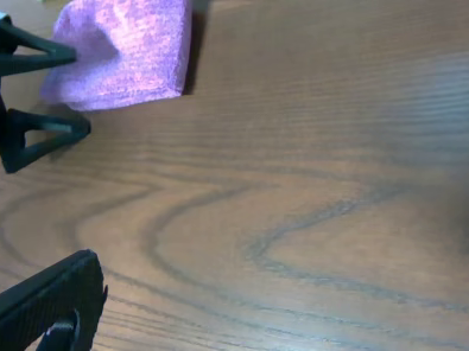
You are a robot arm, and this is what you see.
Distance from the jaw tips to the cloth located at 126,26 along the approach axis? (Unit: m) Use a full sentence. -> The cloth located at 126,26 lies ahead of the gripper tips, along the gripper axis, by 0.297 m.
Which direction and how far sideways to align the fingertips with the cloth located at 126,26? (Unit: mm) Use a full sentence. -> The lateral offset of the cloth located at 126,26 from the gripper fingertips is 146 mm to the left.
